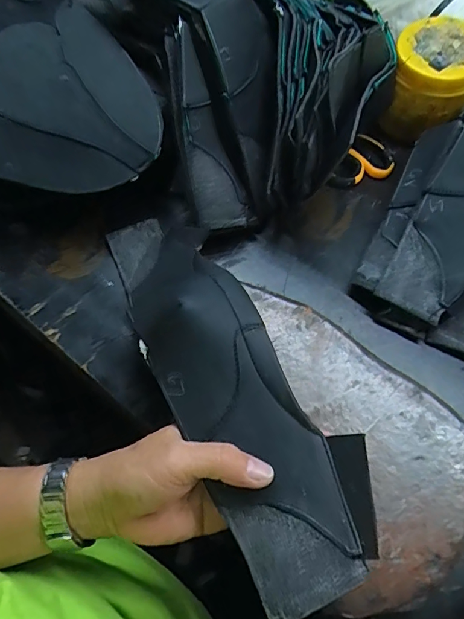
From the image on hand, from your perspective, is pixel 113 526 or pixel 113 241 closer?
pixel 113 526

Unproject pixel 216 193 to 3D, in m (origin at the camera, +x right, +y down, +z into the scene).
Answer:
(-0.015, -0.110, 0.406)

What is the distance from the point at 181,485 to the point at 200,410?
0.151ft

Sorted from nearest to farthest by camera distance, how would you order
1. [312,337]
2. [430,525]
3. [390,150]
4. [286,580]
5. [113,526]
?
[286,580]
[113,526]
[430,525]
[312,337]
[390,150]

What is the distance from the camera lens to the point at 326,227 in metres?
0.450

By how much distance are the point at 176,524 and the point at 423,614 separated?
0.587ft

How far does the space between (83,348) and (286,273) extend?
0.671ft

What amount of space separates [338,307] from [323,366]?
73mm

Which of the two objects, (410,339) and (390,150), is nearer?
(410,339)

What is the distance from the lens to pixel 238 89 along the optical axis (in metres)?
0.376

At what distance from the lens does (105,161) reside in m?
0.416

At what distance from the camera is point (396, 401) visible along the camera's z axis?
34.6 cm

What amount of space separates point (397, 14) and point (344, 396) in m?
0.437

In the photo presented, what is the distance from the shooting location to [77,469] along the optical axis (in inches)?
11.33

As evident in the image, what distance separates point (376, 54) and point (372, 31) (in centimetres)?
2.0

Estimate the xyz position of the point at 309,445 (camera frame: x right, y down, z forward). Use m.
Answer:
(0.048, 0.084, 0.272)

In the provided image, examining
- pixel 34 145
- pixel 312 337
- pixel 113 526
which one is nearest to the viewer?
pixel 113 526

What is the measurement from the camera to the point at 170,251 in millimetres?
418

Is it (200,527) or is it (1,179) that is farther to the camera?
(1,179)

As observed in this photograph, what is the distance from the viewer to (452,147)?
1.280 ft

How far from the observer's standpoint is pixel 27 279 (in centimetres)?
42.4

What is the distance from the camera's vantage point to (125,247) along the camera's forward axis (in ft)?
1.432

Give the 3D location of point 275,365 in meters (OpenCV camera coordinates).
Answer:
(0.028, 0.036, 0.286)
